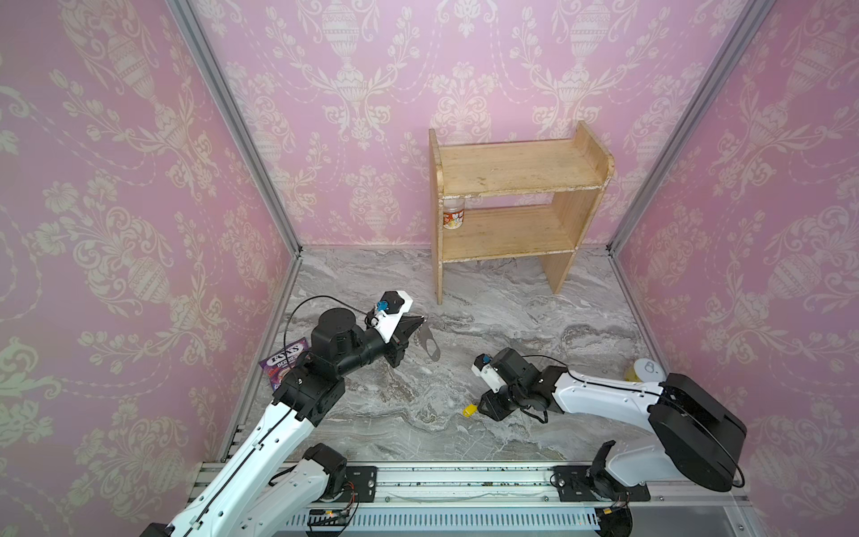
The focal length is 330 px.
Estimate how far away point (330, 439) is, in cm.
81.2
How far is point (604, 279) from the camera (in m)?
1.141
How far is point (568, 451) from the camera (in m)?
0.793
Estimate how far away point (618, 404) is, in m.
0.509
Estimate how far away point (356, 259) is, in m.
1.207
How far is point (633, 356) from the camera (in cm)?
95.2
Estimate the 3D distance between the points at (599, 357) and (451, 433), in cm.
47.5
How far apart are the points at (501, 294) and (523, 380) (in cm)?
44.6
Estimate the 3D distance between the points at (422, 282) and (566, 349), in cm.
49.7
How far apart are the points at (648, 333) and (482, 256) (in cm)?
61.3
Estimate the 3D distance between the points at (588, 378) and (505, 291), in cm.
54.8
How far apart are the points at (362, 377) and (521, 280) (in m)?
0.608
